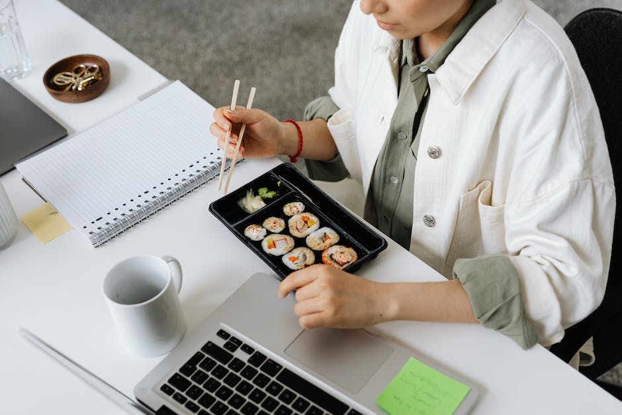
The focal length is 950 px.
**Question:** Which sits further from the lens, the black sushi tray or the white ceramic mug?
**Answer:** The black sushi tray

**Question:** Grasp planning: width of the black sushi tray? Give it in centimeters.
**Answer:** About 13 centimeters

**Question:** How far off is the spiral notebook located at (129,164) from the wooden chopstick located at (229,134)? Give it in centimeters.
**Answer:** About 15 centimeters

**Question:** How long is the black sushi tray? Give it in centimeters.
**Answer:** About 23 centimeters

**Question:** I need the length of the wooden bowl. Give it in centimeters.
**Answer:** About 9 centimeters

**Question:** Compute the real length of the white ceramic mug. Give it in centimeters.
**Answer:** About 11 centimeters

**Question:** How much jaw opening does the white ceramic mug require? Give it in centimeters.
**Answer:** About 8 centimeters

